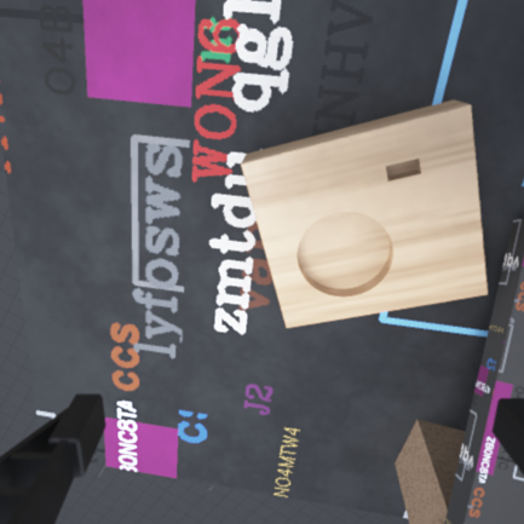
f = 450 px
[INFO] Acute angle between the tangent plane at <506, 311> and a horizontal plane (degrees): 88
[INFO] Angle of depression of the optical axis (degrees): 65
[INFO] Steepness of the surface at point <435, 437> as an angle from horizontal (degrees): 90
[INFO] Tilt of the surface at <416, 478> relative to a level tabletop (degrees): 90
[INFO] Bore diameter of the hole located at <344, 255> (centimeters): 5
